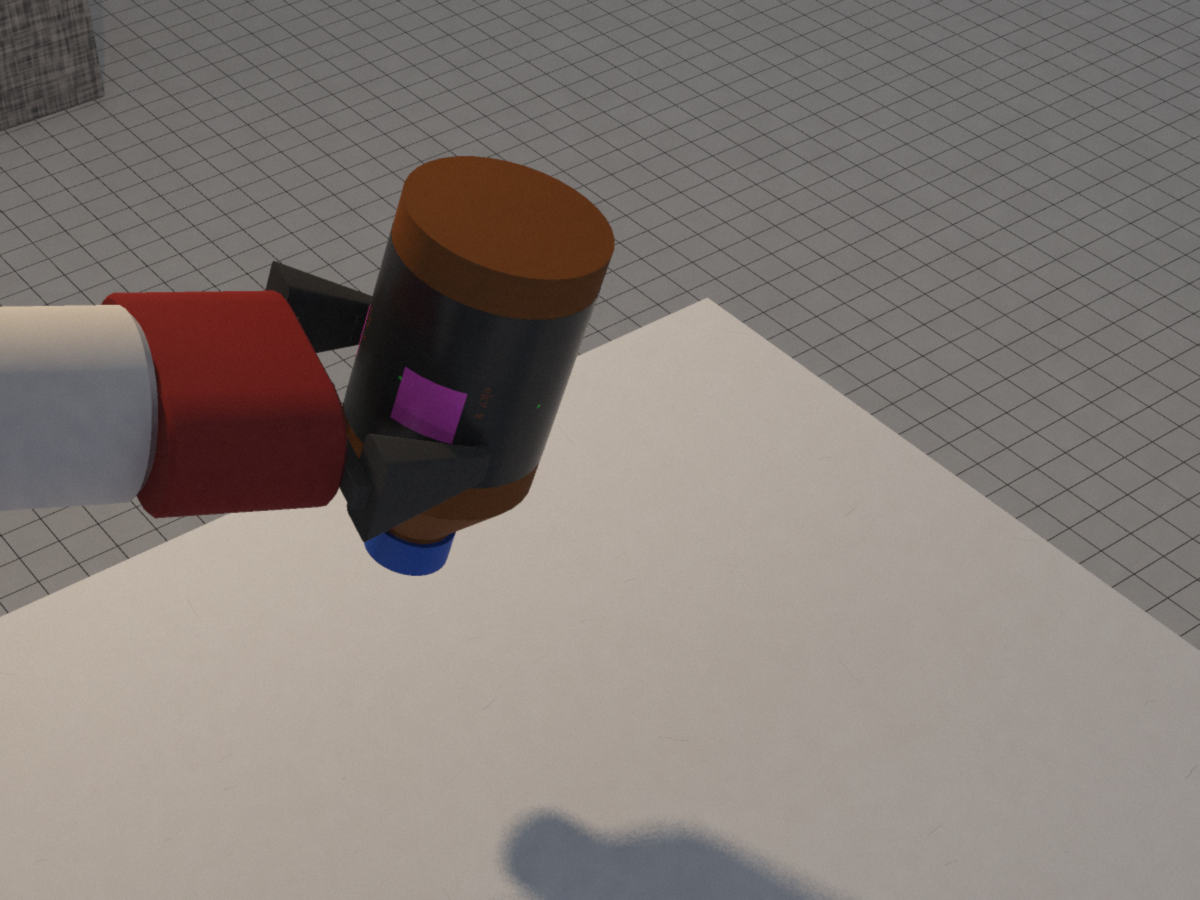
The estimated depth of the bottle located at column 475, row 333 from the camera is 646 mm.
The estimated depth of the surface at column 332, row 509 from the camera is 888 mm.
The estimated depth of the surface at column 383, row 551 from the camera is 725 mm.
